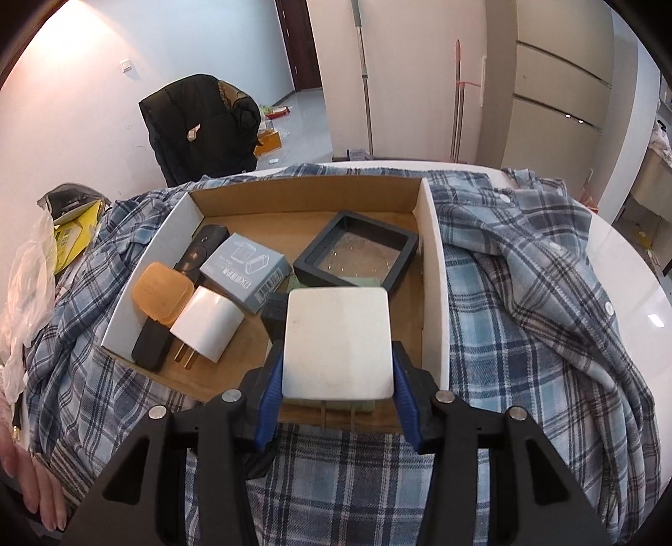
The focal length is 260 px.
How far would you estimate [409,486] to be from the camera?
0.353 ft

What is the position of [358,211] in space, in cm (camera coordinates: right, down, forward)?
(2.2, -6.3, 22.8)

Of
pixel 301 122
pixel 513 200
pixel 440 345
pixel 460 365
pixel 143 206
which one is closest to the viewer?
pixel 440 345

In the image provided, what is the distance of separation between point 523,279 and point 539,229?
0.10 metres

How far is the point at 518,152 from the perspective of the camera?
2.739 feet

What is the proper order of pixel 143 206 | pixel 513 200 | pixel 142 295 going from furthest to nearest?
pixel 143 206 > pixel 513 200 > pixel 142 295

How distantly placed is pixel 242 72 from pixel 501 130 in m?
2.80

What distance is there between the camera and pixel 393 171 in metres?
0.28

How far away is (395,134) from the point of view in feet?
4.48

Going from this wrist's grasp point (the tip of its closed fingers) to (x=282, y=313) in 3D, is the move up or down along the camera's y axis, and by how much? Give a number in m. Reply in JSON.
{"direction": "up", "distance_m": 0.019}

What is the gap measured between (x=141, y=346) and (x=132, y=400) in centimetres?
5.0

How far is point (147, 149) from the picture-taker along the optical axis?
1341 mm

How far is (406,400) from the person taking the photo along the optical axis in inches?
3.02

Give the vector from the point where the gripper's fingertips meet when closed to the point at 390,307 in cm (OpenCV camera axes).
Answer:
(3.7, -1.8, 4.6)

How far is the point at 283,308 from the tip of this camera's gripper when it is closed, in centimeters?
3.7

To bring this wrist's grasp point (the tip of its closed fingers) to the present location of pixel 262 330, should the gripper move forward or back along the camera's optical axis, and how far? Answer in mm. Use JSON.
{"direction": "forward", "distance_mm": 49}

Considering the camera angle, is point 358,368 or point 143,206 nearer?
point 358,368

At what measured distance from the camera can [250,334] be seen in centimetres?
17.7

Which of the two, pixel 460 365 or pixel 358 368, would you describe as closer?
pixel 358 368

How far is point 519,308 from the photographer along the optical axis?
149 mm

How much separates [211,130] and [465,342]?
140.8 cm

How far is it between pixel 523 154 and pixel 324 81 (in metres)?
1.15

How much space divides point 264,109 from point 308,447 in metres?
3.44

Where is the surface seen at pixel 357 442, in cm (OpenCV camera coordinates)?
(1.3, 9.4, 12.9)

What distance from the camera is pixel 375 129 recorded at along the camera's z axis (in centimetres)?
137.0

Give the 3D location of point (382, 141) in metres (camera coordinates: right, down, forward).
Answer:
(0.299, -0.869, 1.426)

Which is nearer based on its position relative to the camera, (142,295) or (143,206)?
(142,295)
